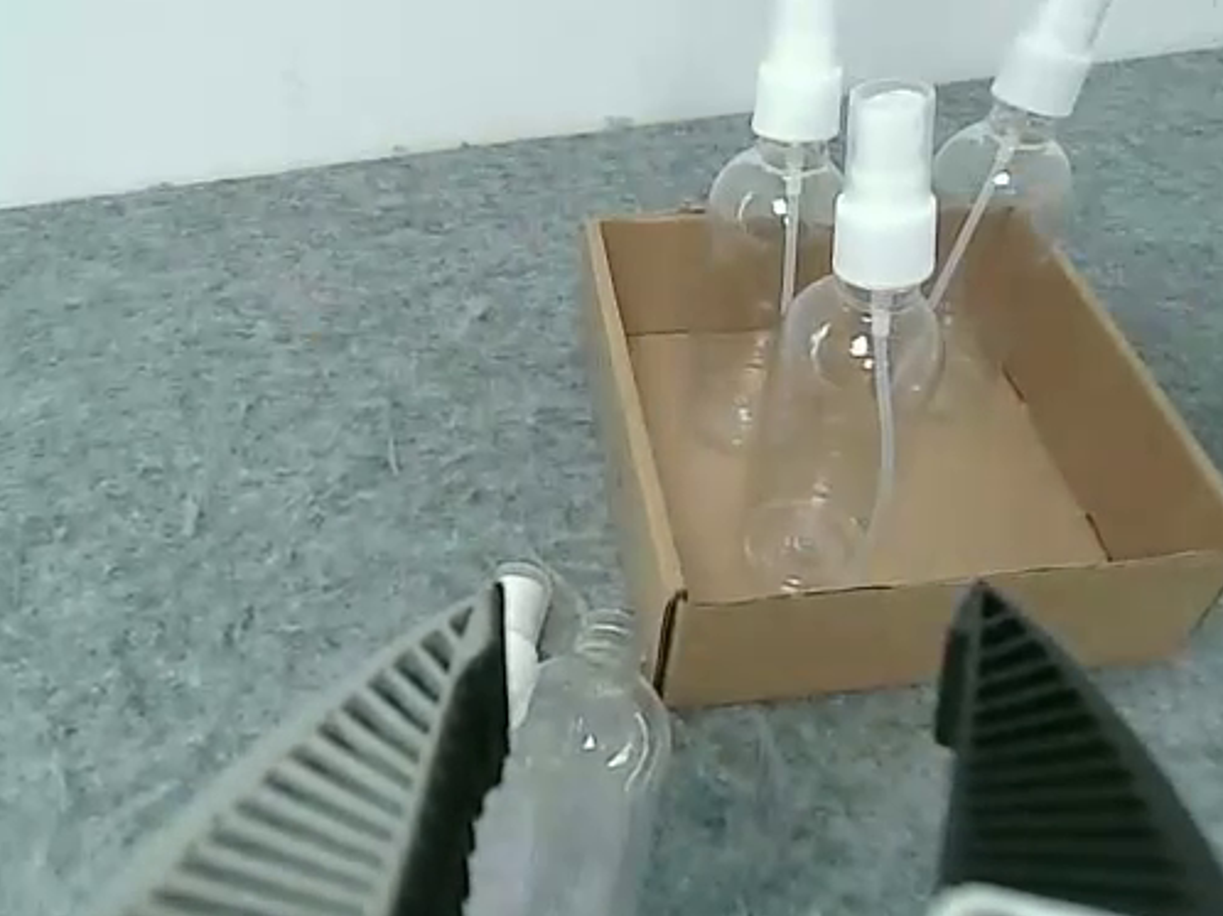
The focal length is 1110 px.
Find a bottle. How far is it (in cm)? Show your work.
Pixel: (858, 357)
Edges: (786, 317), (939, 364)
Apparent size = sqrt((939 - 786)**2 + (364 - 317)**2) = 160 px
Physical size ~ 4.0 cm
Depth = focal length * physical size / apparent size = 1110 * 4.0 / 160 = 27.8 cm
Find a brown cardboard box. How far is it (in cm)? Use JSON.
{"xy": [1064, 485], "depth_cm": 36.3}
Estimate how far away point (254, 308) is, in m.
0.408
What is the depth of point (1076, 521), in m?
0.352
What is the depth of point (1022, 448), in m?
0.374
